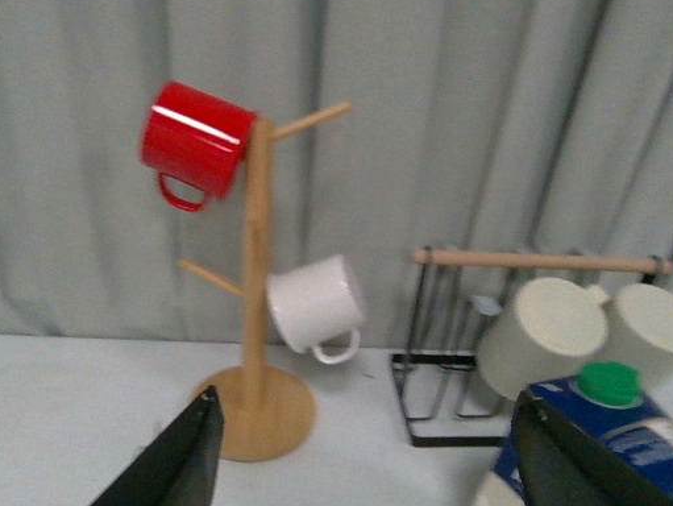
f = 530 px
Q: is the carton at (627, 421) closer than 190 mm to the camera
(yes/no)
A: no
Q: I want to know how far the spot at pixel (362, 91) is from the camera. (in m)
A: I'd say 0.45 m.
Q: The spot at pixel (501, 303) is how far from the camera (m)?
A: Around 0.57 m.
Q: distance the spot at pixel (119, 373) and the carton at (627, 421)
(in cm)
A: roughly 47 cm
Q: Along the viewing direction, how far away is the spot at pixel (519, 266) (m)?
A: Close to 0.47 m.
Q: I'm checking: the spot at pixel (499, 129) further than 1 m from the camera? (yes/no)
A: no
